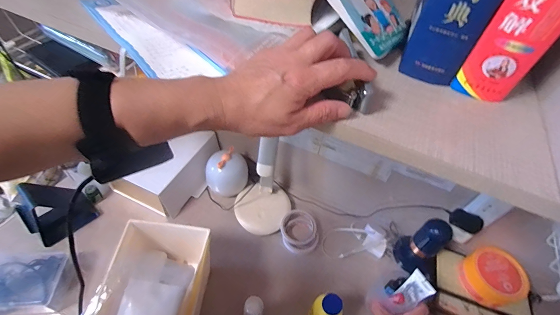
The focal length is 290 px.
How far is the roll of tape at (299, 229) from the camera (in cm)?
73.8
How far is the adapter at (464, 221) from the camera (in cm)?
59.8
